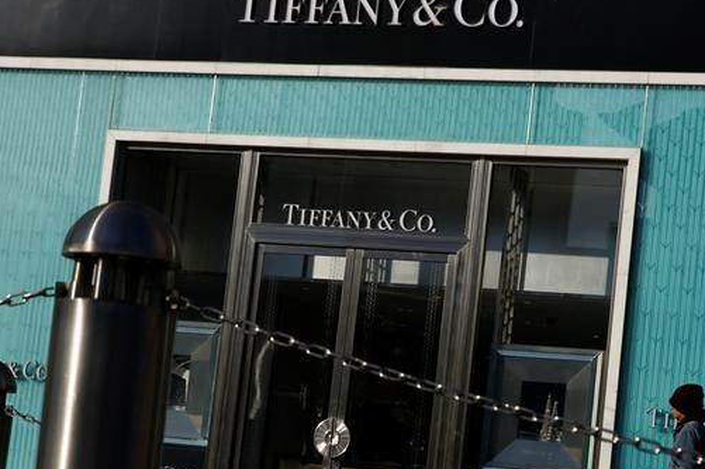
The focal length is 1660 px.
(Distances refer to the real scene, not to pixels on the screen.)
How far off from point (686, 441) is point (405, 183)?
11.5ft

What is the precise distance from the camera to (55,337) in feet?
15.9

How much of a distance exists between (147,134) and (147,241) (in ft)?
29.2

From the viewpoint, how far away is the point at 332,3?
1333 cm

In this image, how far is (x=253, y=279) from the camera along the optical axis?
43.6ft

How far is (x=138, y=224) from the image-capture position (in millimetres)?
4810

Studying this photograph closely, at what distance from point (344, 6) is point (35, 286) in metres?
3.41

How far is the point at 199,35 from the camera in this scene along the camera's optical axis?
536 inches

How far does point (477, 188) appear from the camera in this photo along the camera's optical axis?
41.8 feet

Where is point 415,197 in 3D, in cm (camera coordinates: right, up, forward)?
(50, 29, 1299)

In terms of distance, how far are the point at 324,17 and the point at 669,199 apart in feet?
10.3

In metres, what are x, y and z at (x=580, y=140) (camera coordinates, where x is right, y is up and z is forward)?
(1.72, 0.71, 12.48)

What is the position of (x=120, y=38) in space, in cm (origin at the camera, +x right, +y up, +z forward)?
(-191, 161, 1382)

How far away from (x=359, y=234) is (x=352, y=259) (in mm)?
208

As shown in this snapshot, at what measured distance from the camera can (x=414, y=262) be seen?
1290 cm

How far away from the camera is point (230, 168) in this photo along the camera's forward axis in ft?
44.5

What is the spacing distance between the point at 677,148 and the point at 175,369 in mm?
4354

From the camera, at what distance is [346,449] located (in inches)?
505
